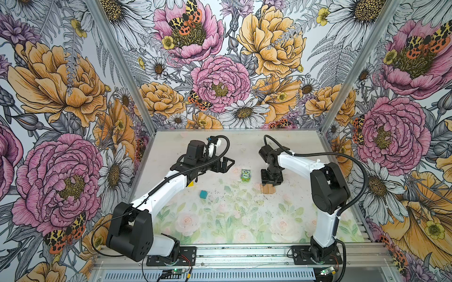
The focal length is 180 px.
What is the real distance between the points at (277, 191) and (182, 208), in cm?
49.3
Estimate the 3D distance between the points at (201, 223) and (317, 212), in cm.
51.6
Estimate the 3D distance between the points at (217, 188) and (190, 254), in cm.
32.4
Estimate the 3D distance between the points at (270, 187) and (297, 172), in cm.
33.1
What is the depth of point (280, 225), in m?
0.839
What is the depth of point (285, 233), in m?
0.815
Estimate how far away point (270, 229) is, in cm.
82.7
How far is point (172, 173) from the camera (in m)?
0.584
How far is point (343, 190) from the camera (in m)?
0.535
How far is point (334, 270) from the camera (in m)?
0.716
